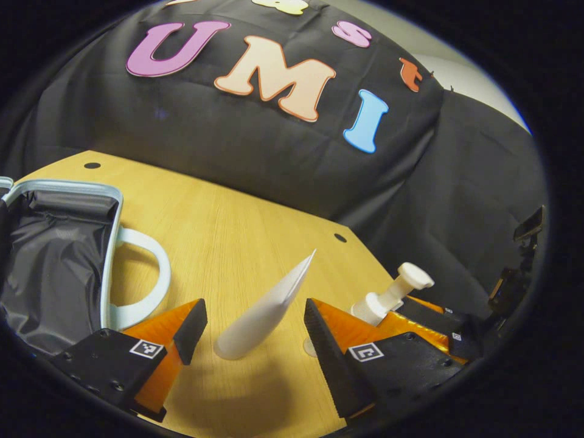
> Determine the distance from the worktop at <230, 219> to point <201, 249>. Roughly is fine.
156 millimetres
> If you measured straight from point <176, 282> to point <249, 324> with a ruler, what would you get? Roughly is fine.
152 millimetres
> From the camera, how far is the worktop at <230, 219>? Roughly is fine.
449 millimetres
